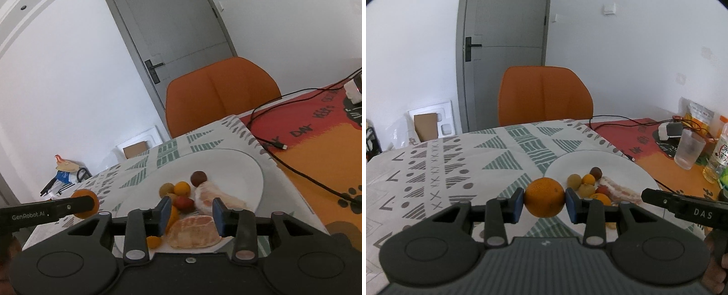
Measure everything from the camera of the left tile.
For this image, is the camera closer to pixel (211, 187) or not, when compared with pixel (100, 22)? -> Yes
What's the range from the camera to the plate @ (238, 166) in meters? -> 0.25
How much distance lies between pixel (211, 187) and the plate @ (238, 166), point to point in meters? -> 0.05
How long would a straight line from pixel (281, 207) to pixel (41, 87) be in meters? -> 2.27
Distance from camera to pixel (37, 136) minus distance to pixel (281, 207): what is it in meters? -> 1.57
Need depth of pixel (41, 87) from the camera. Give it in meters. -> 1.55
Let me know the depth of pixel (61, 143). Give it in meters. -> 1.80
